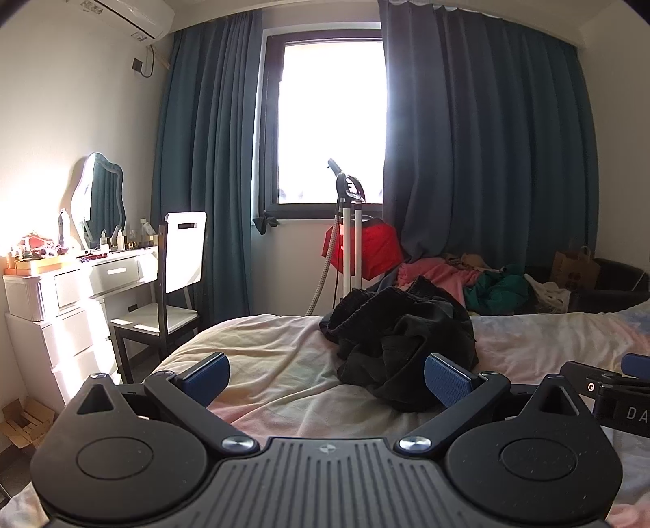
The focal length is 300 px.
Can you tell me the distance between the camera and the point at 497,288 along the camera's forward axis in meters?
1.28

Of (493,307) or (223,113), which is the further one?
(223,113)

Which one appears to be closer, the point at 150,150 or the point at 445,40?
the point at 445,40

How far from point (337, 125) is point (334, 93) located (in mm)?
238

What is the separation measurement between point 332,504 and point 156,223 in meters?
2.19

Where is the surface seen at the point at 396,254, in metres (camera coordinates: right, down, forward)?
(0.329, -0.142, 1.431)

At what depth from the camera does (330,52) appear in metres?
1.66

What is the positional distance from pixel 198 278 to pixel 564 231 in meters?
2.29

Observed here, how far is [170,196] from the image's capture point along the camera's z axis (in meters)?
1.80

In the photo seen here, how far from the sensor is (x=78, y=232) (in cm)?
114.4

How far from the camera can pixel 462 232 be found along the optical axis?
65.97 inches

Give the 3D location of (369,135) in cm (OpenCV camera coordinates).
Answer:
(26.2, -93.1, 173.1)

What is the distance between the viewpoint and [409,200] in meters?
1.66

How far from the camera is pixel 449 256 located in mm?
1648

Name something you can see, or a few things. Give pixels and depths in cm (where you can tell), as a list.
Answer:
- crumpled black garment [402, 341]: 43.7 cm
- chair [175, 280]: 127.9 cm
- garment steamer stand [349, 227]
- white dresser [73, 309]: 85.1 cm

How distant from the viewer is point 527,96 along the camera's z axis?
4.648 ft

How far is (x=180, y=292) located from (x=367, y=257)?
48.56 inches

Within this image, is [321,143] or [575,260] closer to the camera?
[575,260]
